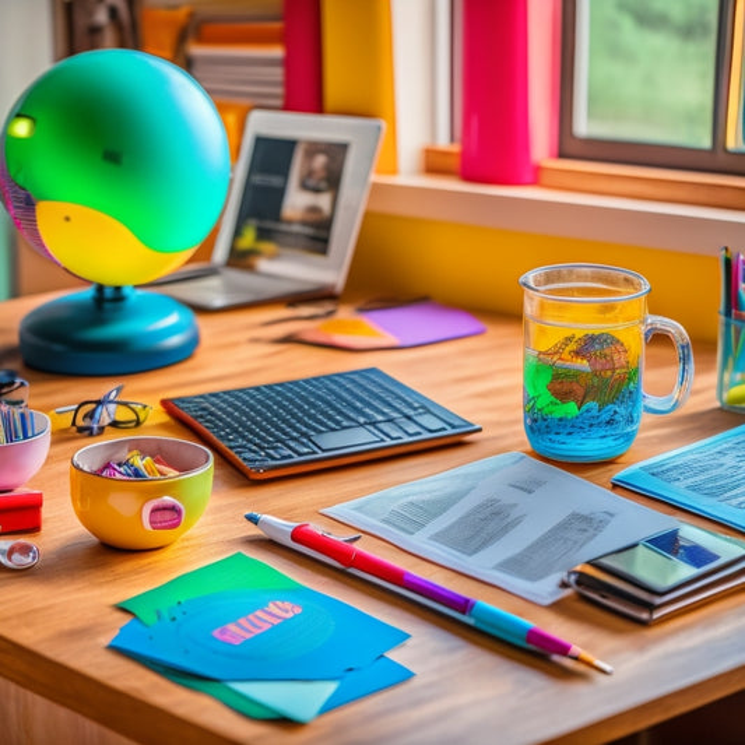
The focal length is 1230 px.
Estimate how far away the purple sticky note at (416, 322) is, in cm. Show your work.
Opposite edges: (361, 312), (485, 330)
True size across the view ≈ 16.5 cm
Apparent size = sqrt((485 - 361)^2 + (330 - 312)^2) = 125 px
Distance from the camera = focal length * true size / apparent size = 1230 * 16.5 / 125 = 162.4 cm
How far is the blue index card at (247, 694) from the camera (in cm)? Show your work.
Opposite edges: (118, 605), (412, 675)
True size across the view ≈ 19.5 cm
Apparent size = sqrt((412 - 118)^2 + (675 - 605)^2) = 302 px
Distance from the camera = focal length * true size / apparent size = 1230 * 19.5 / 302 = 79.4 cm
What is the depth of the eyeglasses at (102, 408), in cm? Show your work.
Opposite edges: (54, 411), (151, 408)
True size across the view ≈ 10.0 cm
Apparent size = sqrt((151 - 54)^2 + (411 - 408)^2) = 97 px
Distance from the camera = focal length * true size / apparent size = 1230 * 10.0 / 97 = 126.8 cm
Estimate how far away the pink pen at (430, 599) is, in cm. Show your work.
Opposite edges: (247, 514), (613, 671)
True size across the view ≈ 28.4 cm
Apparent size = sqrt((613 - 247)^2 + (671 - 514)^2) = 398 px
Distance from the camera = focal length * true size / apparent size = 1230 * 28.4 / 398 = 87.8 cm
